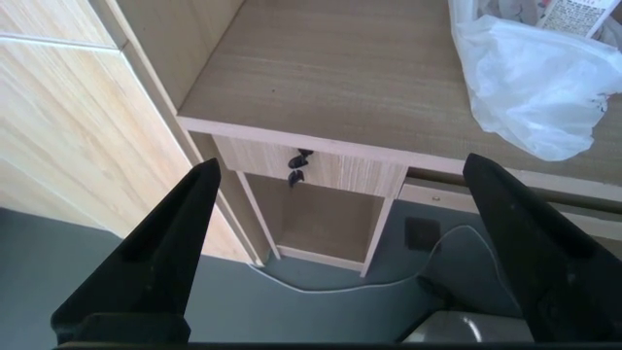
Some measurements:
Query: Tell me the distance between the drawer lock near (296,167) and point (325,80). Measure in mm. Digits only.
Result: 133
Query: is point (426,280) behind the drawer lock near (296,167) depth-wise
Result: Yes.
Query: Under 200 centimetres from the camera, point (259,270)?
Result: Yes.
